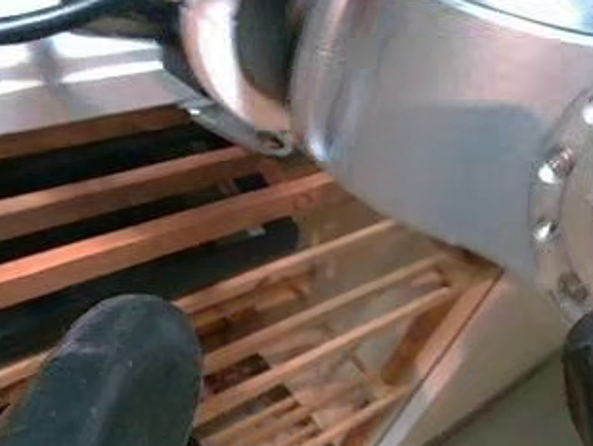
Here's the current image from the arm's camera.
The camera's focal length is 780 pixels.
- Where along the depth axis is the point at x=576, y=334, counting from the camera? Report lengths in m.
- approx. 0.096 m
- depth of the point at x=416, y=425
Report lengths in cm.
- approx. 82.9 cm
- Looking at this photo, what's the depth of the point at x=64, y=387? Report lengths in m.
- approx. 0.072 m
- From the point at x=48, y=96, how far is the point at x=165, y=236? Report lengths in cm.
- approx. 7.0 cm
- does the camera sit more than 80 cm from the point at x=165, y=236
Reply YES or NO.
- NO
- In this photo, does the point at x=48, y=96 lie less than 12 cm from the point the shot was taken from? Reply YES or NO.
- NO
